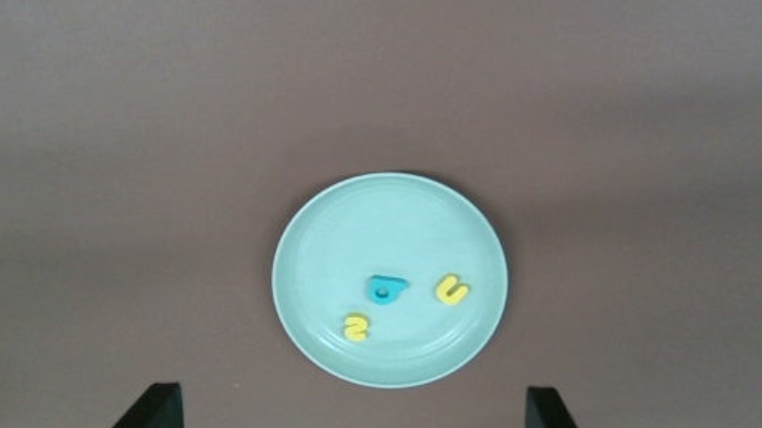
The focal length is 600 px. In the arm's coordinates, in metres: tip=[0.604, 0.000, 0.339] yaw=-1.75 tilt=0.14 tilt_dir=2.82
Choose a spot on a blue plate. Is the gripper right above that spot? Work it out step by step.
Blue plate: at (390, 270)
Going straight down, the gripper lands at: (390, 155)
Gap right in the picture ≈ -0.001 m
Gap up in the picture ≈ -0.102 m
Picture right, in the arm's axes = (cos(yaw), sin(yaw)) = (cos(-1.75), sin(-1.75)) = (-0.178, -0.984)
Picture up, in the arm's axes = (-sin(yaw), cos(yaw)) = (0.984, -0.178)
Move = gap right · picture right + gap up · picture up = -0.001 · (-0.178, -0.984) + (-0.102) · (0.984, -0.178) = (-0.100, 0.019) m
New position = tip + move = (0.604, 0.000) + (-0.100, 0.019) = (0.504, 0.019) m
Distance to move = √((-0.100)² + 0.019²) = 0.102 m
Lined up (within 0.02 m)? 0.102 ≥ 0.02, so no
